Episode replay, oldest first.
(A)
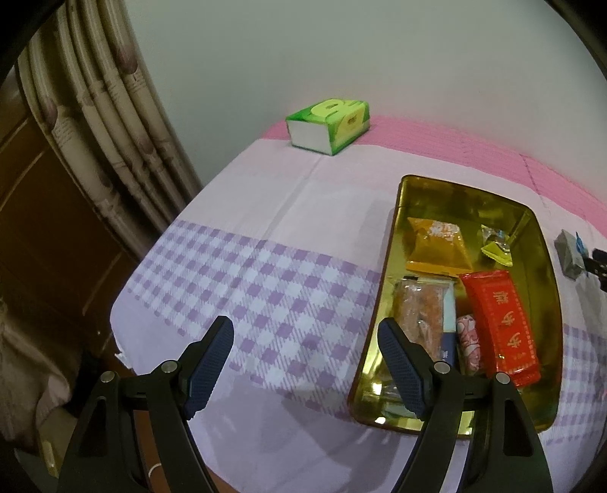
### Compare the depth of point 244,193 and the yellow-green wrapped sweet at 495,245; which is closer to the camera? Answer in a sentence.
Of point 244,193 and the yellow-green wrapped sweet at 495,245, the one in front from the camera's view is the yellow-green wrapped sweet at 495,245.

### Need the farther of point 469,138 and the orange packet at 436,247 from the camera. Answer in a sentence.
Comparing point 469,138 with the orange packet at 436,247, the object at greater depth is point 469,138.

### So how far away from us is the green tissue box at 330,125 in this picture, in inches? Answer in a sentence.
The green tissue box at 330,125 lies at roughly 12.5 inches from the camera.

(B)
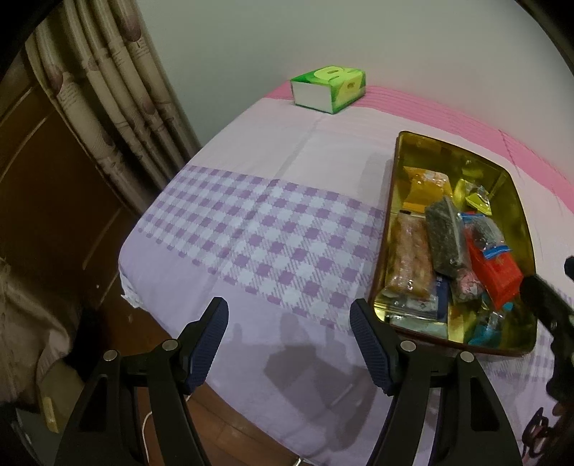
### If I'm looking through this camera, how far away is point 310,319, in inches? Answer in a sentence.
Point 310,319 sits 7.1 inches from the camera.

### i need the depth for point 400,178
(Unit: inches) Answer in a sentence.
From the lens, point 400,178 is about 9.6 inches away.

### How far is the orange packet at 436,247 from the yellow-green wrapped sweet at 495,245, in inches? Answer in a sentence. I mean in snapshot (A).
The distance of the orange packet at 436,247 from the yellow-green wrapped sweet at 495,245 is about 3.0 inches.

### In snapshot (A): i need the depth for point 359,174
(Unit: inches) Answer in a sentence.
Point 359,174 sits 12.5 inches from the camera.

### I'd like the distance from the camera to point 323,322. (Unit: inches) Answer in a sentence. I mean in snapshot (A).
Point 323,322 has a depth from the camera of 7.7 inches.

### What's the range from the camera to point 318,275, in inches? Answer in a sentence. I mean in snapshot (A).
Point 318,275 lies at roughly 8.9 inches from the camera.

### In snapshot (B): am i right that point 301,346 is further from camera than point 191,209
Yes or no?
No.

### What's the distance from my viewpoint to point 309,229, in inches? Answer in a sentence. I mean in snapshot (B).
The z-distance from the camera to point 309,229 is 8.9 inches.

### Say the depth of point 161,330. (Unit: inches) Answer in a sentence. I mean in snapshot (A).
Measured from the camera, point 161,330 is 8.6 inches away.

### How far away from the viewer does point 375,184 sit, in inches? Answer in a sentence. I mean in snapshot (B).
Relative to the camera, point 375,184 sits at a depth of 9.7 inches.

